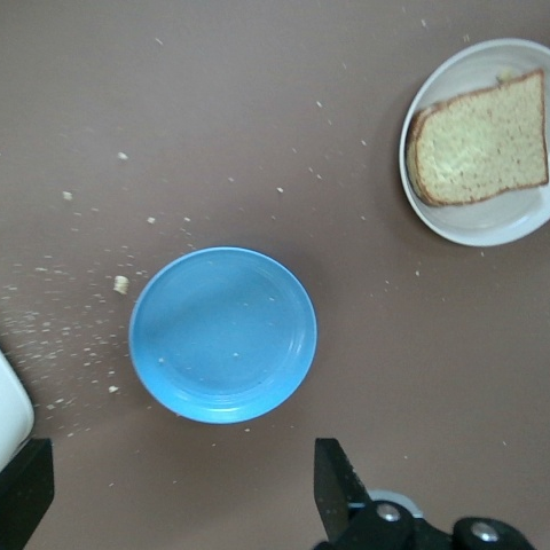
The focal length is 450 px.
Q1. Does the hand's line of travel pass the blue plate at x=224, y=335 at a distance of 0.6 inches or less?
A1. no

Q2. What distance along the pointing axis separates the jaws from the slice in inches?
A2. 11.7 inches

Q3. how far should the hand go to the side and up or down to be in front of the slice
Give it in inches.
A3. right 10.8 inches and up 6.7 inches

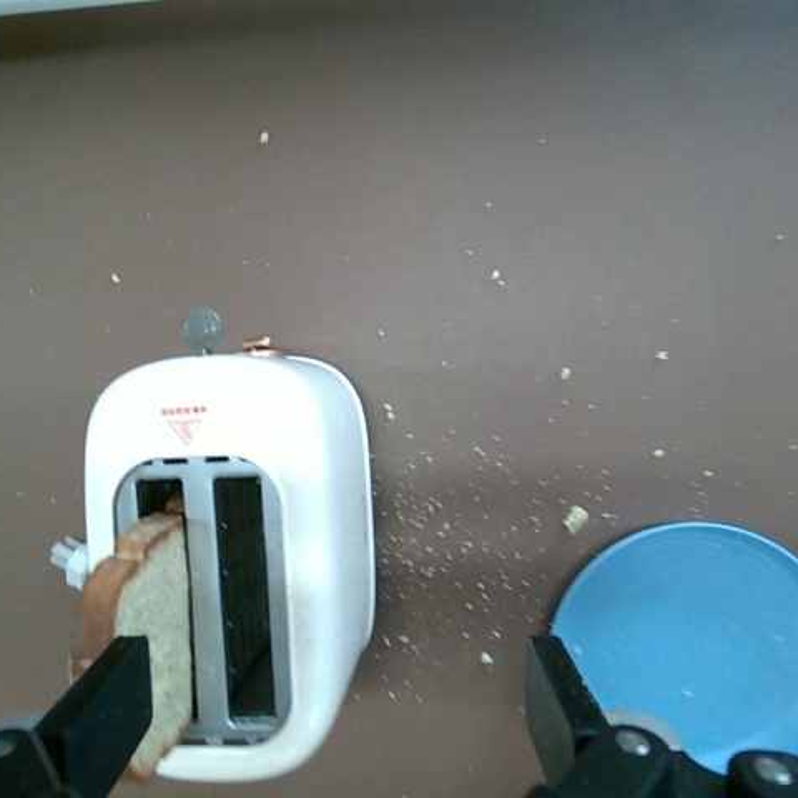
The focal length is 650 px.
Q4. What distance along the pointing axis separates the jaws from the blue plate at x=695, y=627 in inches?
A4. 11.0 inches

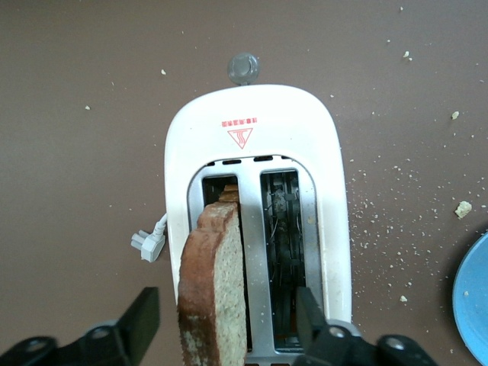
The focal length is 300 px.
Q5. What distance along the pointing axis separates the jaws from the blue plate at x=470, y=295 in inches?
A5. 6.2 inches

